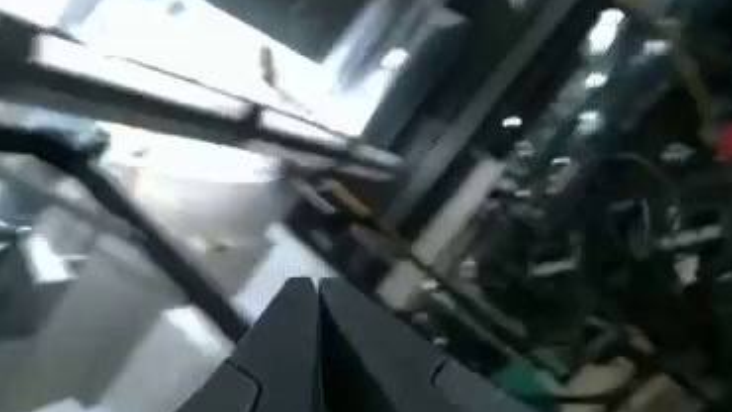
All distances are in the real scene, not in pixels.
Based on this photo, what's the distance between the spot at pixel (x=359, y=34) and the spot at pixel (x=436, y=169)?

About 2.7 ft apart.

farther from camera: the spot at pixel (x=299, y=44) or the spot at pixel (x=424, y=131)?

Farther: the spot at pixel (x=424, y=131)

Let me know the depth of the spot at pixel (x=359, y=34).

Its depth is about 10.5 ft.

